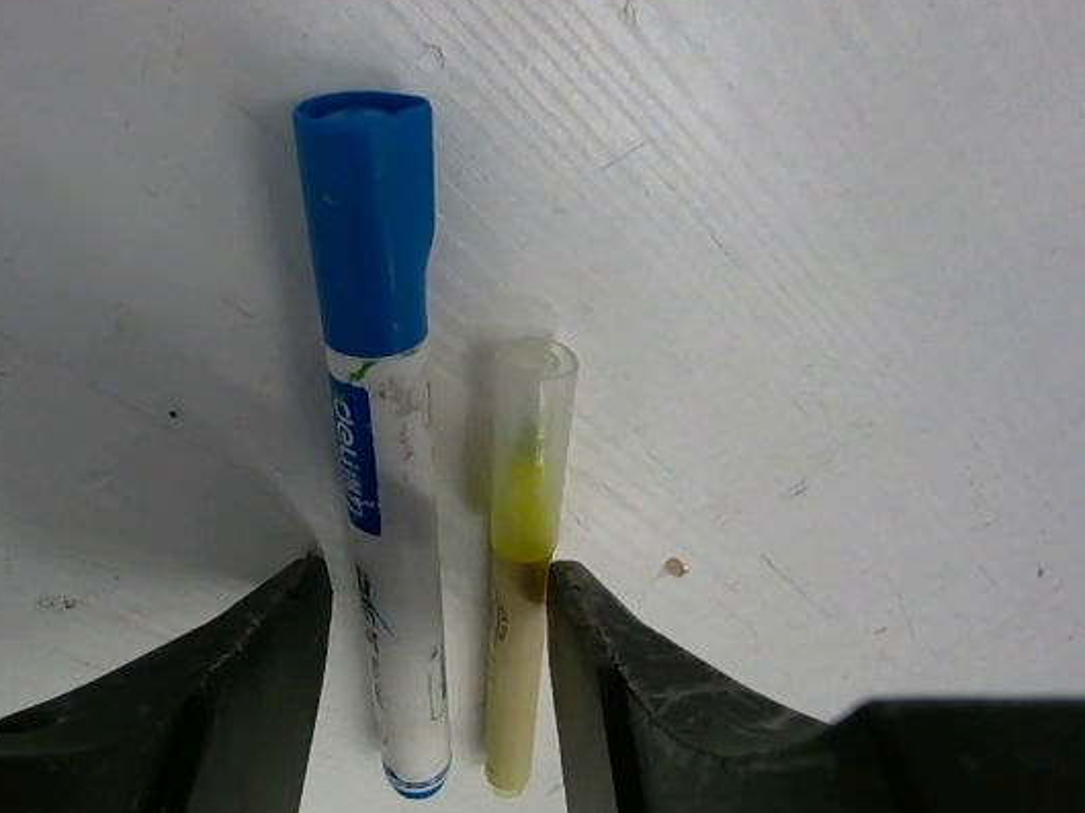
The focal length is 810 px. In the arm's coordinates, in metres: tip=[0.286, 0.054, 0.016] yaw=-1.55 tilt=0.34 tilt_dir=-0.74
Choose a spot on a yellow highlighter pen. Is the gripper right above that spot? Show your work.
Yellow highlighter pen: at (535, 371)
Spot straight below the gripper: (434, 577)
Error right in the image ≈ 0.017 m
Error up in the image ≈ 0.042 m
Image right, in the arm's axes = (cos(yaw), sin(yaw)) = (cos(-1.55), sin(-1.55)) = (0.021, -1.000)
Image up, in the arm's axes = (-sin(yaw), cos(yaw)) = (1.000, 0.021)
Move = error right · image right + error up · image up = 0.017 · (0.021, -1.000) + 0.042 · (1.000, 0.021) = (0.042, -0.016) m
New position = tip + move = (0.286, 0.054) + (0.042, -0.016) = (0.328, 0.038) m
Distance to move = √(0.042² + (-0.016)²) = 0.045 m
Lined up (within 0.02 m)? 0.045 ≥ 0.02, so no
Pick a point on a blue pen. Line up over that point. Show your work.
Blue pen: at (363, 142)
Spot straight below the gripper: (434, 577)
Error right in the image ≈ -0.008 m
Error up in the image ≈ 0.079 m
Image right, in the arm's axes = (cos(yaw), sin(yaw)) = (cos(-1.55), sin(-1.55)) = (0.021, -1.000)
Image up, in the arm's axes = (-sin(yaw), cos(yaw)) = (1.000, 0.021)
Move = error right · image right + error up · image up = -0.008 · (0.021, -1.000) + 0.079 · (1.000, 0.021) = (0.079, 0.010) m
New position = tip + move = (0.286, 0.054) + (0.079, 0.010) = (0.365, 0.064) m
Distance to move = √(0.079² + 0.010²) = 0.080 m
Lined up already (within 0.02 m)? 0.080 ≥ 0.02, so no
